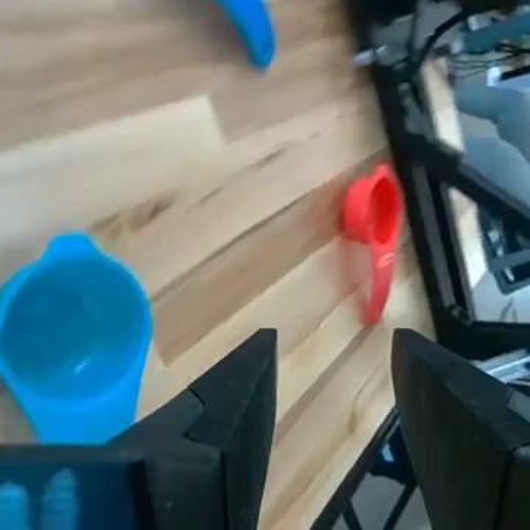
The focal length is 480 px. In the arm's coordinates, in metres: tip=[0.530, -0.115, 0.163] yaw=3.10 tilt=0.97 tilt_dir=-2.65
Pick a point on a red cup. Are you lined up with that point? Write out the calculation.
Red cup: pixel (371, 225)
Spot straight below the gripper: (44, 331)
Error right in the image ≈ 0.255 m
Error up in the image ≈ 0.079 m
Image right, in the arm's axes = (cos(yaw), sin(yaw)) = (cos(3.10), sin(3.10)) = (-0.999, 0.042)
Image up, in the arm's axes = (-sin(yaw), cos(yaw)) = (-0.042, -0.999)
Move = error right · image right + error up · image up = 0.255 · (-0.999, 0.042) + 0.079 · (-0.042, -0.999) = (-0.258, -0.068) m
Target = tip + move = (0.530, -0.115) + (-0.258, -0.068) = (0.272, -0.183) m
Distance to move = √((-0.258)² + (-0.068)²) = 0.267 m
Lined up (within 0.02 m)? 0.267 ≥ 0.02, so no
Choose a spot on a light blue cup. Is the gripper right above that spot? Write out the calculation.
Light blue cup: pixel (69, 346)
Spot straight below the gripper: (44, 331)
Error right in the image ≈ 0.012 m
Error up in the image ≈ -0.007 m
Image right, in the arm's axes = (cos(yaw), sin(yaw)) = (cos(3.10), sin(3.10)) = (-0.999, 0.042)
Image up, in the arm's axes = (-sin(yaw), cos(yaw)) = (-0.042, -0.999)
Move = error right · image right + error up · image up = 0.012 · (-0.999, 0.042) + (-0.007) · (-0.042, -0.999) = (-0.012, 0.007) m
Target = tip + move = (0.530, -0.115) + (-0.012, 0.007) = (0.518, -0.108) m
Distance to move = √((-0.012)² + 0.007²) = 0.014 m
Lined up (within 0.02 m)? 0.014 < 0.02, so yes
